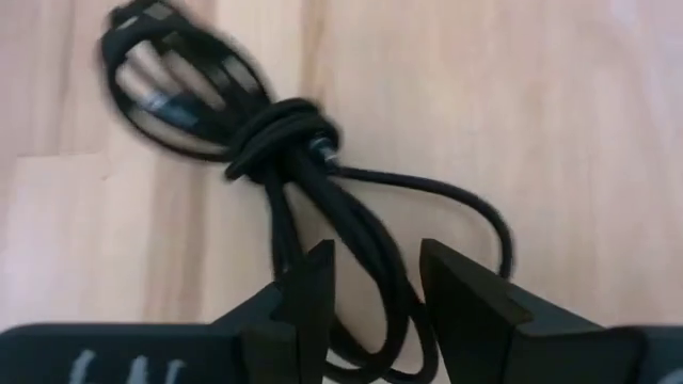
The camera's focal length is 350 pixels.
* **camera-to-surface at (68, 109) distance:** 15.4 cm.
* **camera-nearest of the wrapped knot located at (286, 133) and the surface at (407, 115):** The wrapped knot located at (286, 133).
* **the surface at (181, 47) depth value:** 11.8 cm.
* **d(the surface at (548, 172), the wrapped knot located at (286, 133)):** 9.2 cm.
